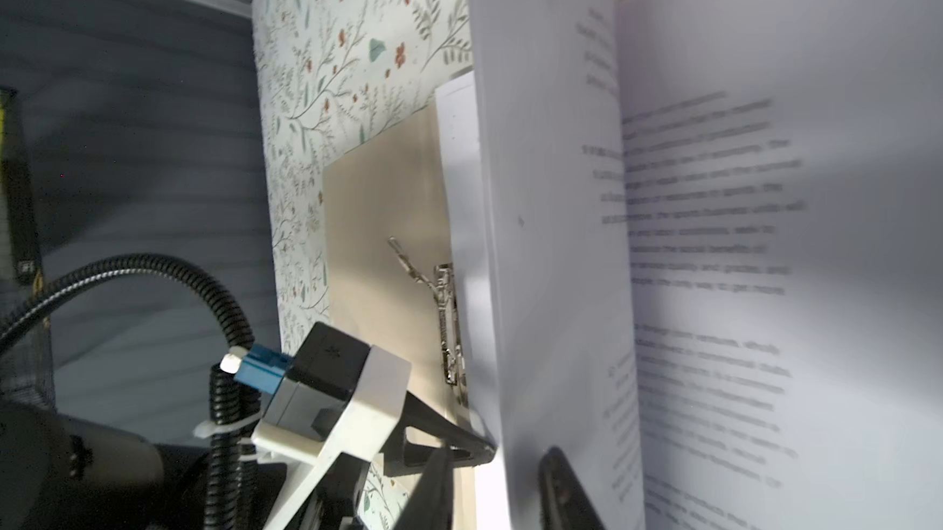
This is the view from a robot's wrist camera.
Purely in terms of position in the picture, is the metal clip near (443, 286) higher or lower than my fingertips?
higher
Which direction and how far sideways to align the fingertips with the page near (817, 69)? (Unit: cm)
right: 10 cm
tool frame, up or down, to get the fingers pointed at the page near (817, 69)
up
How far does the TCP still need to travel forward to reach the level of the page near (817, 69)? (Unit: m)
0.06 m
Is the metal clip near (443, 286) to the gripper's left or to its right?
left
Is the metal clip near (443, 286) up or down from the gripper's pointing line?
down
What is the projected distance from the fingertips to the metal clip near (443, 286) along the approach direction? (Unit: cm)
17 cm
